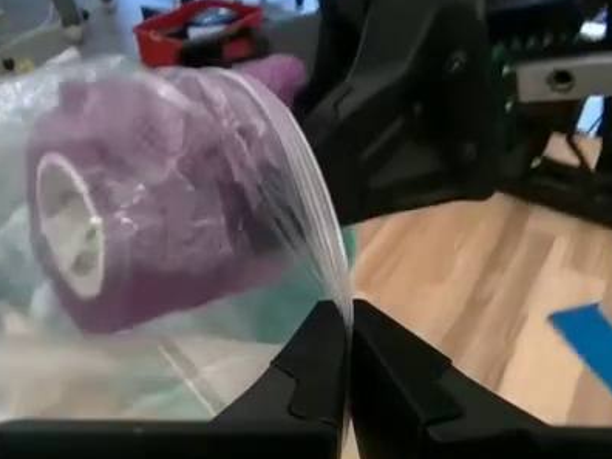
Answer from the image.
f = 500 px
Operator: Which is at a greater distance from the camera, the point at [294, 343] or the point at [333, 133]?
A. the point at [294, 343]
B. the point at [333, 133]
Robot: B
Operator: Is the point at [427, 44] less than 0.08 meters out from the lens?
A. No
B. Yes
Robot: A
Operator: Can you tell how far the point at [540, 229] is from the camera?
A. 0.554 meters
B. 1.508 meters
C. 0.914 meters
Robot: A
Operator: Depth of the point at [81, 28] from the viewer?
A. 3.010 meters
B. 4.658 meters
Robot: A
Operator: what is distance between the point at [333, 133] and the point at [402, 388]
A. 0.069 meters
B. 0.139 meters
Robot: A
